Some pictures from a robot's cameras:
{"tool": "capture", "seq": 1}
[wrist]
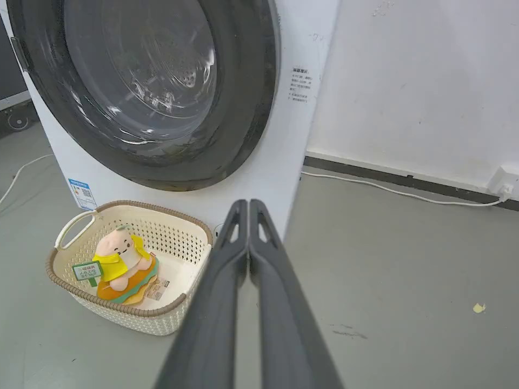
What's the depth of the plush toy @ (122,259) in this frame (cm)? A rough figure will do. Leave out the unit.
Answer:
52
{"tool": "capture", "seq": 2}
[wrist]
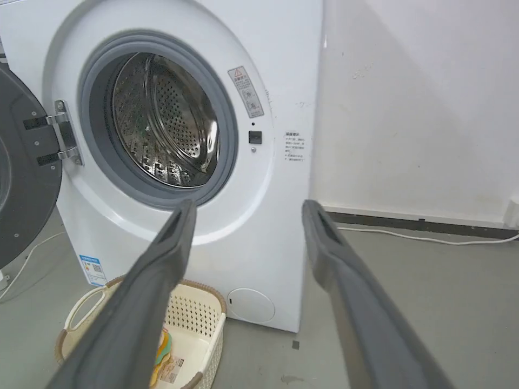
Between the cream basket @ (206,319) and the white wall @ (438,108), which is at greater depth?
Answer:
white wall
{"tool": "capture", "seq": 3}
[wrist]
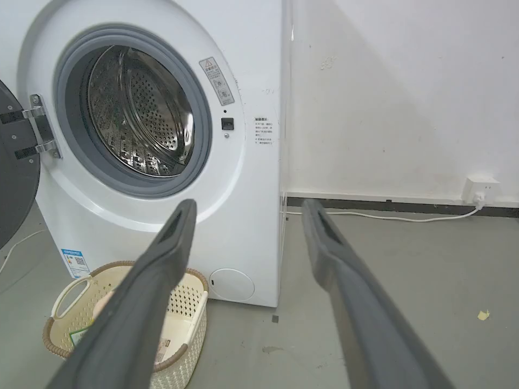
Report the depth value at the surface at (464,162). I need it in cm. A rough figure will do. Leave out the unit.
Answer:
95
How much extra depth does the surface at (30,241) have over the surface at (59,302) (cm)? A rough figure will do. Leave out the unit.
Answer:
45
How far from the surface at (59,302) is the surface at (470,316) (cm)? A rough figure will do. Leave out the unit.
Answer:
94
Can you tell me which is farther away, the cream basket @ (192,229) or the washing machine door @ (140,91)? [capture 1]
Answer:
cream basket
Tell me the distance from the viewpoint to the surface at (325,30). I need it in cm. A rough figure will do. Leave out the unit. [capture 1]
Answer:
34
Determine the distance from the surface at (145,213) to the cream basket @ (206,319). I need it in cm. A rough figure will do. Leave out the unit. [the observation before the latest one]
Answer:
28
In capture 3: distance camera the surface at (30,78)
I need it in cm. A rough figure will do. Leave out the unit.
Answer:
49
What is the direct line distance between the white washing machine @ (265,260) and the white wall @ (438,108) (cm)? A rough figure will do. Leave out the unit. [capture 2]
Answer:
72
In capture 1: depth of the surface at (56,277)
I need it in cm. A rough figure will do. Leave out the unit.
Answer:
45
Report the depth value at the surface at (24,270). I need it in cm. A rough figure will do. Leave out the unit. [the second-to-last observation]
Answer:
84
